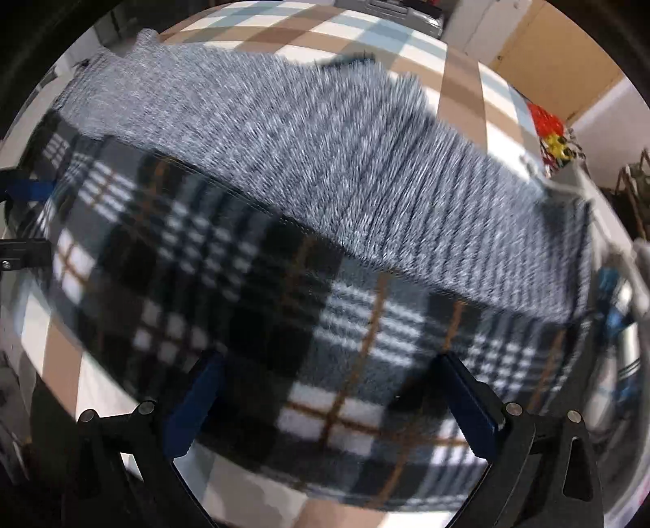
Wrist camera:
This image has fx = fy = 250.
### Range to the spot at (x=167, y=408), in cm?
About 6.0 centimeters

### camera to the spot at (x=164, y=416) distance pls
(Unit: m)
About 0.055 meters

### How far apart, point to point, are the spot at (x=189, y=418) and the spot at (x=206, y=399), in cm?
About 1.8 centimeters

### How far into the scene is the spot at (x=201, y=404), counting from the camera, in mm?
About 77 millimeters

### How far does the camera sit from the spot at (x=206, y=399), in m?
About 0.083 meters

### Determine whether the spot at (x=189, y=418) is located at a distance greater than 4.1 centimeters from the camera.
Yes

